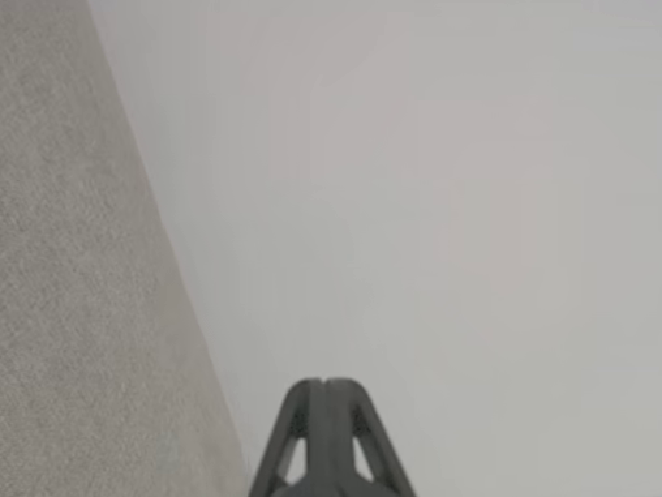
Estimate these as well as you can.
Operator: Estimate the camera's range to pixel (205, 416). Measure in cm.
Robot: 43.4 cm
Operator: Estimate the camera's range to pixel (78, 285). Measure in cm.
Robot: 28.4 cm
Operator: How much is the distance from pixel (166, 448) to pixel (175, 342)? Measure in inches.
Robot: 2.9 in
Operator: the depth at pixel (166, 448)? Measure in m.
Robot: 0.348 m
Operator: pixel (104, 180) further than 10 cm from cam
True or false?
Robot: True
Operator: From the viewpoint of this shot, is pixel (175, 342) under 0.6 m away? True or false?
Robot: True
